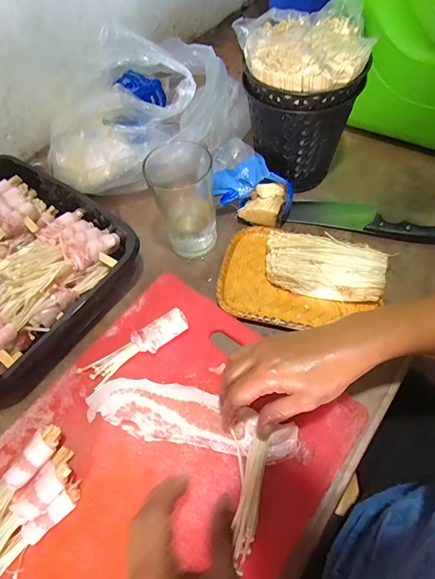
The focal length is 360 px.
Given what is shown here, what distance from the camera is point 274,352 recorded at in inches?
11.43

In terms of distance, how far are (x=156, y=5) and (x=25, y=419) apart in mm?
677

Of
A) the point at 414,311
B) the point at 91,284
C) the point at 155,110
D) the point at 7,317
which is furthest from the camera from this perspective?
the point at 155,110

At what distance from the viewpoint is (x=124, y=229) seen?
1.395ft

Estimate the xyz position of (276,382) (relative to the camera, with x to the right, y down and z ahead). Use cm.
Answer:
(4.6, 7.2, 28.1)

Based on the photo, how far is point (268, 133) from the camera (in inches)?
17.09

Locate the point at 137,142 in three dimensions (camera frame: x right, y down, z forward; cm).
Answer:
(-10.0, -18.4, 45.3)

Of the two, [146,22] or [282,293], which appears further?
[146,22]

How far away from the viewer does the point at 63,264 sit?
403 millimetres

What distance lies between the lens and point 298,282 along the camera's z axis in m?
0.41

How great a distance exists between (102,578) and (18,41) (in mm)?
631

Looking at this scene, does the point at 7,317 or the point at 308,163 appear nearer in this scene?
the point at 7,317

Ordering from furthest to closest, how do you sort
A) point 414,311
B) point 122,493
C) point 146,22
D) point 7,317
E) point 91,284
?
1. point 146,22
2. point 91,284
3. point 7,317
4. point 122,493
5. point 414,311

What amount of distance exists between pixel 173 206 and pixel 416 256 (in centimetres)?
30.3

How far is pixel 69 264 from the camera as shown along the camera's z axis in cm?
40.6

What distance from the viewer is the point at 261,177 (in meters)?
0.43

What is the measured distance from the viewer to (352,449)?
333mm

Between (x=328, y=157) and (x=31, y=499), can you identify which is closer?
(x=31, y=499)

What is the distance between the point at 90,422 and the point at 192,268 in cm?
21.3

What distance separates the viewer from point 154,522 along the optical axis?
24.1cm

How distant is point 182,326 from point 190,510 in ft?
0.56

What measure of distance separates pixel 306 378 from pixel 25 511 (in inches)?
10.17

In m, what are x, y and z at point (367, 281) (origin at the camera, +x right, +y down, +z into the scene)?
(0.161, -0.009, 0.387)
